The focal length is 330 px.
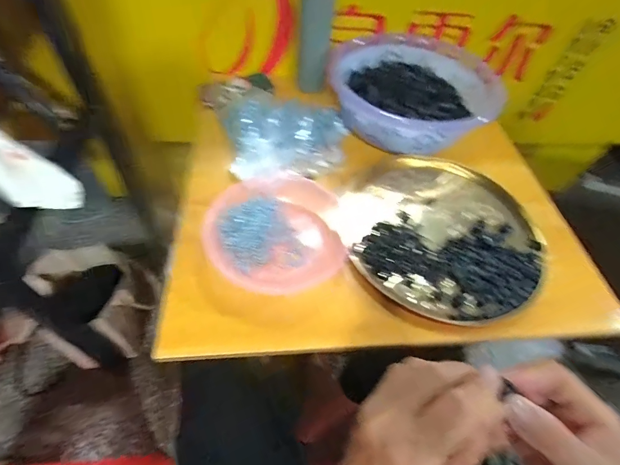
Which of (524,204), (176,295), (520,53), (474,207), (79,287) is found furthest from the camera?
(79,287)

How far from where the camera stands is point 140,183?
0.829 meters

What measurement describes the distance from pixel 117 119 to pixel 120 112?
0.019 metres

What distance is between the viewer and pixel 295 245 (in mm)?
459

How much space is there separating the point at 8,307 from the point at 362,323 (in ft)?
3.026

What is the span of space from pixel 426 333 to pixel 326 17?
1.859ft

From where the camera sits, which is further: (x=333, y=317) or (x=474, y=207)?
(x=474, y=207)

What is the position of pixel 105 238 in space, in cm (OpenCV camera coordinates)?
(-65.2, 2.1, 104.9)

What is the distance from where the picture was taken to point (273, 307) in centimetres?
42.6

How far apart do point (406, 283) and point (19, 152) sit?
0.550 meters

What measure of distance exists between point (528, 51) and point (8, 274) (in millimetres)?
1320

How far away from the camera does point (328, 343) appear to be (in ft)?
1.380

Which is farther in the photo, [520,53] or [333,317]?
[520,53]

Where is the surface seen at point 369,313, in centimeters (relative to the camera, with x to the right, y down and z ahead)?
(7.7, 10.4, 42.4)

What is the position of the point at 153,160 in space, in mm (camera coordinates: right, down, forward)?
(-382, -176, 807)

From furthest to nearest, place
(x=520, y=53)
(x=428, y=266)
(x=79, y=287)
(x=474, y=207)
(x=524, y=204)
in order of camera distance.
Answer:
(x=79, y=287) > (x=520, y=53) > (x=524, y=204) > (x=474, y=207) > (x=428, y=266)

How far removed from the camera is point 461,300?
16.89 inches

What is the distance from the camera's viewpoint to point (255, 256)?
444 millimetres

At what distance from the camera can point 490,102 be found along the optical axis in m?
0.573

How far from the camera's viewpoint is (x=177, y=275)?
42.4 centimetres

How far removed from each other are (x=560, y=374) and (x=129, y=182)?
2.956ft

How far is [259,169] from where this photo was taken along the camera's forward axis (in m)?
0.514
